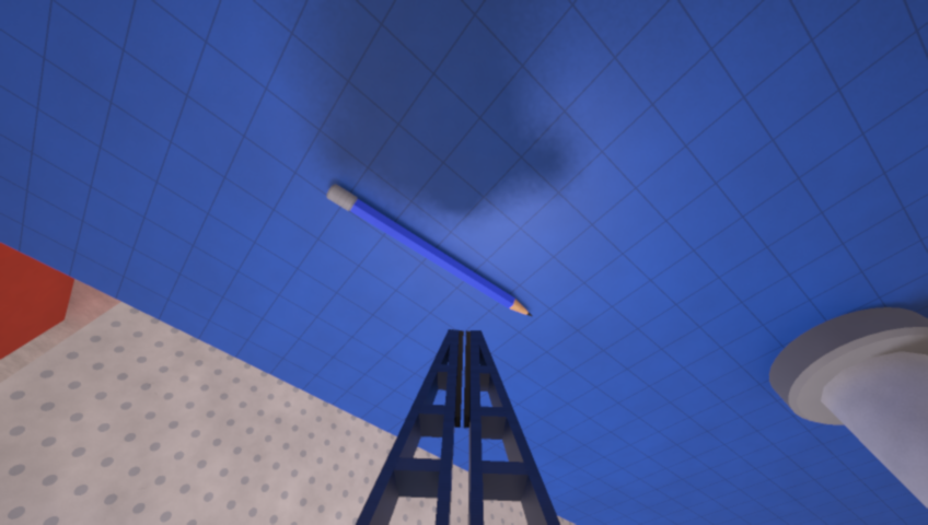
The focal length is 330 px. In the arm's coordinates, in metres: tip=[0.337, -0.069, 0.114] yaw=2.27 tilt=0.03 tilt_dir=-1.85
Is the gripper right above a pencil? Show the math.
Pencil: at (421, 247)
Going straight down, the gripper lands at: (469, 245)
Gap right in the picture ≈ -0.025 m
Gap up in the picture ≈ 0.001 m
Picture right, in the arm's axes = (cos(yaw), sin(yaw)) = (cos(2.27), sin(2.27)) = (-0.644, 0.765)
Picture up, in the arm's axes = (-sin(yaw), cos(yaw)) = (-0.765, -0.644)
Move = gap right × picture right + gap up × picture up = -0.025 × (-0.644, 0.765) + 0.001 × (-0.765, -0.644) = (0.015, -0.020) m
Target = tip + move = (0.337, -0.069) + (0.015, -0.020) = (0.352, -0.089) m
Distance to move = √(0.015² + (-0.020)²) = 0.025 m
Lined up (within 0.02 m)? 0.025 ≥ 0.02, so no
